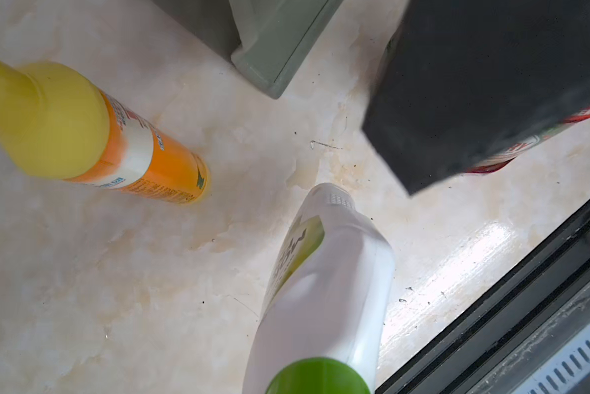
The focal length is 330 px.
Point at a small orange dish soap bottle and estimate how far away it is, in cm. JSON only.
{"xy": [70, 135], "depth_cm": 15.8}
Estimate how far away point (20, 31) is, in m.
0.36
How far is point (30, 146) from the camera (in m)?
0.15
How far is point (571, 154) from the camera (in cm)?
36.2
